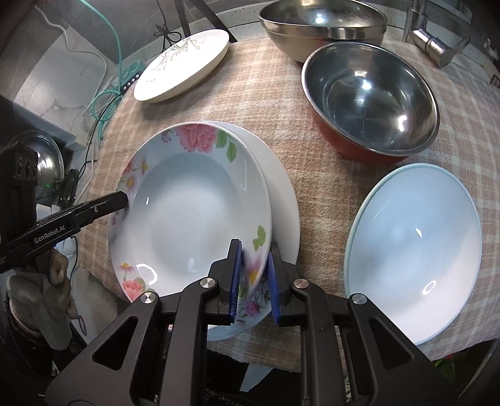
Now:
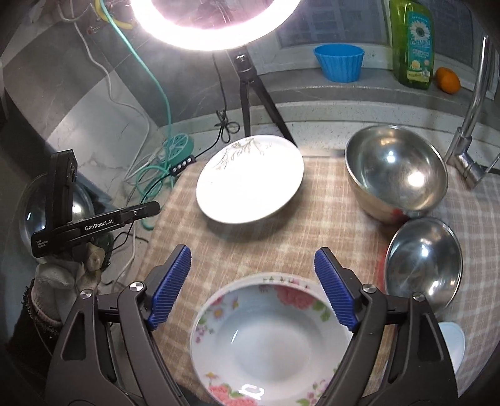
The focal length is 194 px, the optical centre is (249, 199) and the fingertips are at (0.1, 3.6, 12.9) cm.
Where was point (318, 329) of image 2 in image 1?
[232, 179]
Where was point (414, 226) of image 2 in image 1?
[345, 49]
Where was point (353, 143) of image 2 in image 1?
[272, 7]
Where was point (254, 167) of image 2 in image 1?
[190, 60]
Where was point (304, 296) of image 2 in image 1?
[205, 131]
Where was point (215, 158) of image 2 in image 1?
[155, 62]
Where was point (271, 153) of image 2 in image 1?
[206, 45]
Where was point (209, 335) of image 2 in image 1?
[124, 212]
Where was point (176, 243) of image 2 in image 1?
[118, 143]
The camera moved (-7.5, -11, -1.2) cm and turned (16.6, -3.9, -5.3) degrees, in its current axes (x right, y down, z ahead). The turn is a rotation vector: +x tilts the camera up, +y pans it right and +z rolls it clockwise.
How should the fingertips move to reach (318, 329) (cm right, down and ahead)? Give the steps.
In image 1: (232, 179)
Lens distortion: too large to triangulate
Depth ≈ 16.5 cm
Right of the camera ≈ 7.5 cm
Down from the camera ≈ 14.1 cm
Offset = (right, down, depth) - fingertips = (7.5, 14.1, 16.5) - (0.1, 3.6, 12.9) = (7.4, 10.5, 3.6) cm
Would closing now pinch that exact spot? no
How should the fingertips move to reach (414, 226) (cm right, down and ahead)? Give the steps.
In image 1: (345, 49)
Lens distortion: too large to triangulate
Depth ≈ 14.5 cm
Right of the camera ≈ 17.1 cm
Down from the camera ≈ 2.9 cm
Offset = (right, down, depth) - fingertips = (17.1, 2.9, 14.5) - (0.1, 3.6, 12.9) = (17.0, -0.7, 1.6) cm
Would closing now pinch that exact spot? no
